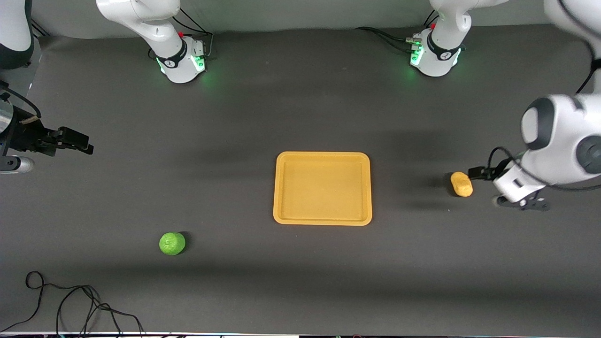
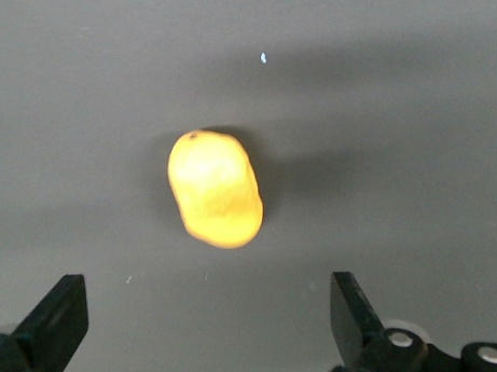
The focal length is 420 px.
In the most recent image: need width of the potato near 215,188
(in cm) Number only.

6

